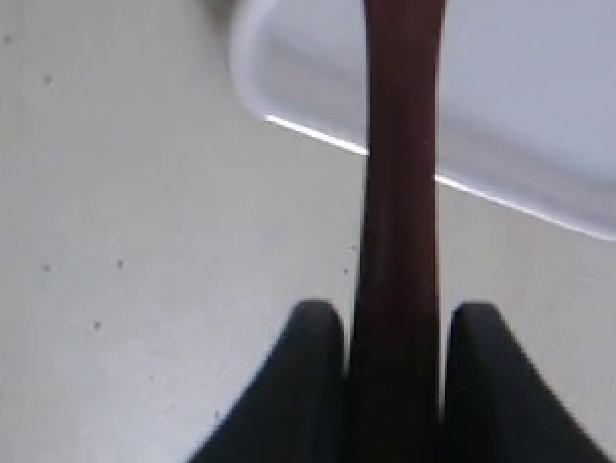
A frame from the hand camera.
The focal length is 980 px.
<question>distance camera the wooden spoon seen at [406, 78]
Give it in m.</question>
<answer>0.104</answer>
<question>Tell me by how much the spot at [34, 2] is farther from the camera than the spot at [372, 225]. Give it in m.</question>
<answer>0.144</answer>
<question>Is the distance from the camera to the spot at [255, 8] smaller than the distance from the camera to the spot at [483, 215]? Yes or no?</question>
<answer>yes</answer>
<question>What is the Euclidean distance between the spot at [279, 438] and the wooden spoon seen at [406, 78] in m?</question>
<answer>0.039</answer>
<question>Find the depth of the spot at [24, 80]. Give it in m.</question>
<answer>0.259</answer>
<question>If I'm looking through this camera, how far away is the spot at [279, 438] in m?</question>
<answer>0.088</answer>
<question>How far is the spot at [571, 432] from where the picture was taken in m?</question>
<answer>0.089</answer>
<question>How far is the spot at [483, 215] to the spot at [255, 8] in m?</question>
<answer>0.154</answer>
